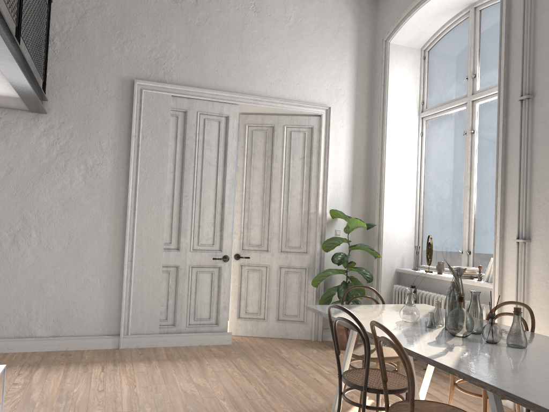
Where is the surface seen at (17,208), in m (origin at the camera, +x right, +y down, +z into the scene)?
(-2.62, -0.02, 4.85)

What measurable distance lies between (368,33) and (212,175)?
281 centimetres

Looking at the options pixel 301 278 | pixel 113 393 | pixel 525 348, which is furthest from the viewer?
pixel 301 278

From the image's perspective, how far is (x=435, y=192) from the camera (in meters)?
5.70

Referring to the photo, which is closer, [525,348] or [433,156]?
[525,348]

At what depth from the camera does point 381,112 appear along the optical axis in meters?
5.95

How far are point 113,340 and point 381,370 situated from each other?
347 cm

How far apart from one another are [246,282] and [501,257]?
3.04 metres

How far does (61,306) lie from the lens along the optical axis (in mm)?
4964

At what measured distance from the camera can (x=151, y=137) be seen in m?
5.30

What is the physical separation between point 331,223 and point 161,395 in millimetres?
3038

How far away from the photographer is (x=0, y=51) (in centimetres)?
313

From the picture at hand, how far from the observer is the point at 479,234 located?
4996 mm

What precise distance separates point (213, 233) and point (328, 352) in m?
1.89

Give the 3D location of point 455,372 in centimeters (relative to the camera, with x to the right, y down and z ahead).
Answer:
(80, 72, 209)

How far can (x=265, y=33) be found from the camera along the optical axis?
5763mm

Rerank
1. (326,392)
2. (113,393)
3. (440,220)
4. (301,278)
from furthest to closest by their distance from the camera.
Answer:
(301,278) → (440,220) → (326,392) → (113,393)

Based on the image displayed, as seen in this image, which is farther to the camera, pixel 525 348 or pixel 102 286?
pixel 102 286

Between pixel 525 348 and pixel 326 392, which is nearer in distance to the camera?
pixel 525 348

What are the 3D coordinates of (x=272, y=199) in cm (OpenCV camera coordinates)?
(-3, -13, 599)

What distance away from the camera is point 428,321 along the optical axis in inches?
120

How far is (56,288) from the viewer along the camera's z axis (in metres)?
4.95

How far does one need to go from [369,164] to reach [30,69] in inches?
158
